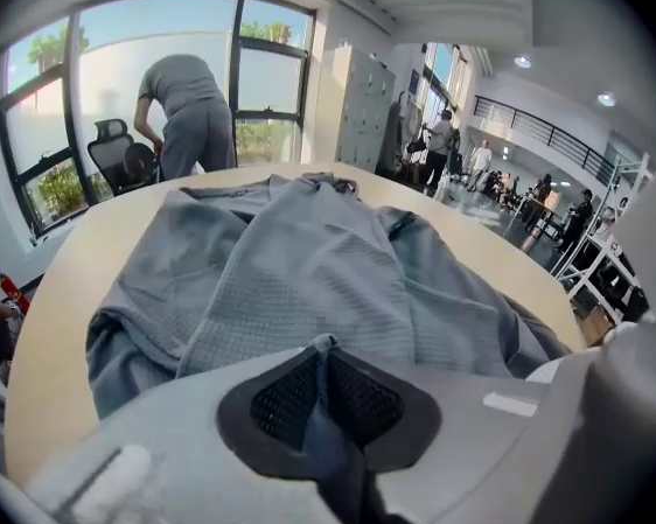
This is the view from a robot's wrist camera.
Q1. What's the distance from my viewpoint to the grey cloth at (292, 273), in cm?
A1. 15.0

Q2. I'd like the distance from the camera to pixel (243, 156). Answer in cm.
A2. 180.6

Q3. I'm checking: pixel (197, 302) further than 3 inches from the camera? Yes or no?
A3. Yes

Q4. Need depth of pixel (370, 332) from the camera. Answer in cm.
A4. 12.0

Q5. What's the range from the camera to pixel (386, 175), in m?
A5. 2.842

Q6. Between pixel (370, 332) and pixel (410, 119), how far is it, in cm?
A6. 340.4

